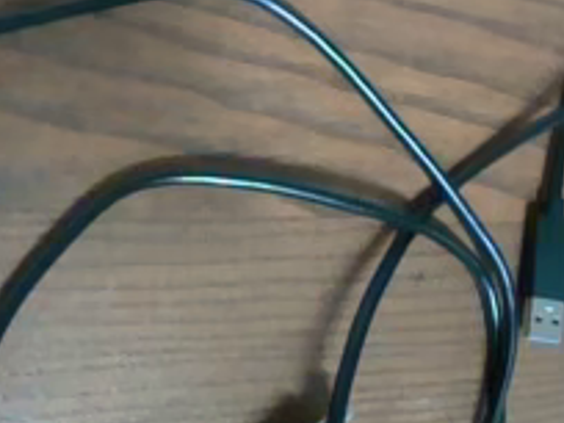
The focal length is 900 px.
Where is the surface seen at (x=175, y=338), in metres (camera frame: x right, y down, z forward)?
(-0.027, 0.032, 0.223)

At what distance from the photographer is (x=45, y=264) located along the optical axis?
20.6 centimetres

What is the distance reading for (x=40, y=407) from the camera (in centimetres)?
20.6

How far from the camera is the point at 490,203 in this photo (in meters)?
0.277

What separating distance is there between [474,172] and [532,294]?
0.042 meters

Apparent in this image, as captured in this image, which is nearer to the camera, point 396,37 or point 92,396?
point 92,396

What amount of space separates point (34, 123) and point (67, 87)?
0.012m

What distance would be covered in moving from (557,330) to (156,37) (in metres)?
0.154

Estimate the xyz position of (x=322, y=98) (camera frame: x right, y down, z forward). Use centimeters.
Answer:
(1.1, -3.1, 24.8)

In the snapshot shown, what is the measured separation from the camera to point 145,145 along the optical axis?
0.222 m

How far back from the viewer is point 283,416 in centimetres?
23.7

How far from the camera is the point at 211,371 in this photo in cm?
22.8

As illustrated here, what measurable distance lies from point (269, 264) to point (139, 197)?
4.0 cm

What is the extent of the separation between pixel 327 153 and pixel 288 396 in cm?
6.7

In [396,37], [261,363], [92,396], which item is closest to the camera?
[92,396]

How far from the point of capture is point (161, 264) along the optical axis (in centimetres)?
22.2

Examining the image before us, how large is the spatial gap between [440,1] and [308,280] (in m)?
0.095

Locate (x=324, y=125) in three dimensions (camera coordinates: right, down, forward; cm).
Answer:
(1.2, -2.3, 24.8)

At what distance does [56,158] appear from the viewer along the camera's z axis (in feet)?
0.691

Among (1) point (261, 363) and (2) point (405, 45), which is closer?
(1) point (261, 363)

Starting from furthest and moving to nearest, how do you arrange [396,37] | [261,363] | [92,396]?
[396,37], [261,363], [92,396]

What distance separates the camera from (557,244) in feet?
0.921
